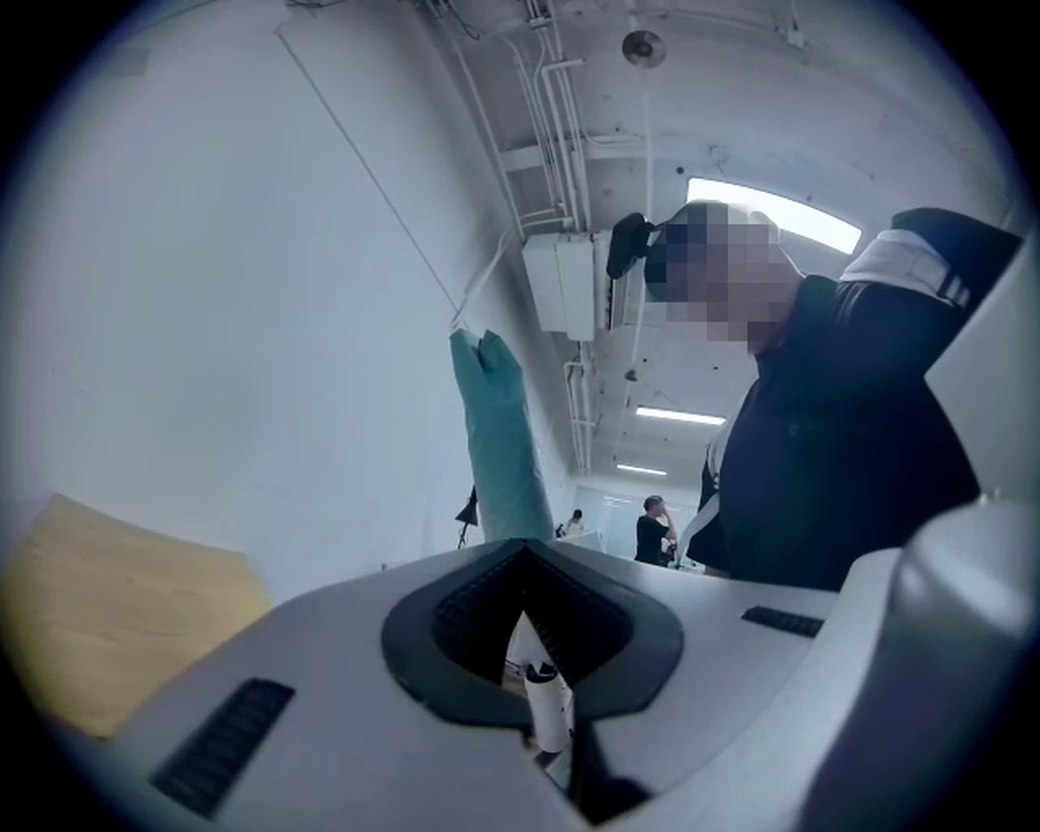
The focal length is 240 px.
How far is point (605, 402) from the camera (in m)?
4.776
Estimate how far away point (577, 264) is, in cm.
157.3
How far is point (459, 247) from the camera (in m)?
1.252
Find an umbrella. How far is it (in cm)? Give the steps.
Pixel: (499, 447)
Opposite edges: (468, 440), (531, 430)
Apparent size = √((531 - 468)² + (440 - 430)²) = 64 px
True size ≈ 5.8 cm
Distance from the camera = focal length · true size / apparent size = 240 · 5.8 / 64 = 21.8 cm
